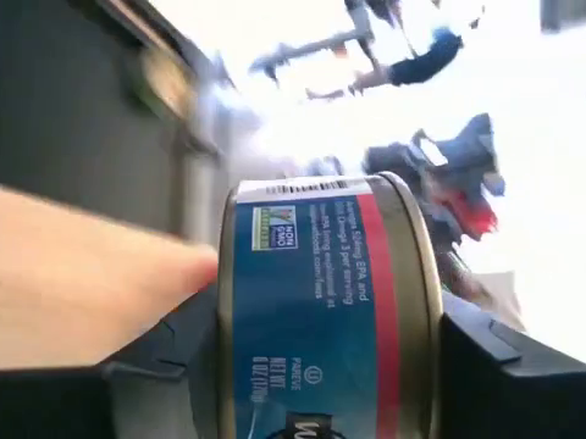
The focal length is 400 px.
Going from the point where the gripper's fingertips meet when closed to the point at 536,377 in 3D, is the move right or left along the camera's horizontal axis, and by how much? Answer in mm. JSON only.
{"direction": "right", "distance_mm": 24}

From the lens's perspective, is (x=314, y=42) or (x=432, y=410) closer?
(x=432, y=410)

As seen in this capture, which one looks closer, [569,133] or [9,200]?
[9,200]

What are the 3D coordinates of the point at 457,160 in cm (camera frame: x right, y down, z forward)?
(135.7, -49.0, 330.9)

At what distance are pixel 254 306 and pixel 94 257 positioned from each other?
260 mm

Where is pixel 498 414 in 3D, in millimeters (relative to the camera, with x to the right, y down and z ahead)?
(30, 29, 59)

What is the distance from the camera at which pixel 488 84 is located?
3.151 meters

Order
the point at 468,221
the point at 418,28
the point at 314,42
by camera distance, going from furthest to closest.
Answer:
the point at 468,221 > the point at 418,28 > the point at 314,42

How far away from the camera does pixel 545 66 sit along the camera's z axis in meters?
3.012

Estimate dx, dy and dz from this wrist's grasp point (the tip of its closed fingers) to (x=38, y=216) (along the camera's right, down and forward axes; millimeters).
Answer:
(-179, -21, 150)

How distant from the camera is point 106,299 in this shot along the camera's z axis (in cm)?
30.1

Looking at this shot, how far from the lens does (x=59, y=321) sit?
263 millimetres

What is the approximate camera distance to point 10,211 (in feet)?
0.797

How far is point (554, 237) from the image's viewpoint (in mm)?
3071

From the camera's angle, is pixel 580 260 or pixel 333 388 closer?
pixel 333 388

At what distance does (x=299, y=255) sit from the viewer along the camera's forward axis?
84 millimetres

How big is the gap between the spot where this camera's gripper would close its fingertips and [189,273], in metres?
0.313

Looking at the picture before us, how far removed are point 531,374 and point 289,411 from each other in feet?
0.139

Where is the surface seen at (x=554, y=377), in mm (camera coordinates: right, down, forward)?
(32, 19, 49)

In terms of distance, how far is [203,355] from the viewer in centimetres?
6.6

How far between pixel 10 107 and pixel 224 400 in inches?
17.22

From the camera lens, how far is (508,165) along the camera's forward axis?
10.430ft

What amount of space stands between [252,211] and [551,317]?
3.685 metres

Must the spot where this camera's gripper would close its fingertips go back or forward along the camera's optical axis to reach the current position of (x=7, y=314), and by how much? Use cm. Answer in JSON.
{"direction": "forward", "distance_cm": 12.3}

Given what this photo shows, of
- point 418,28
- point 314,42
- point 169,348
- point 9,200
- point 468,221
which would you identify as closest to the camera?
point 169,348

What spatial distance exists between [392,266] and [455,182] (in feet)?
11.575
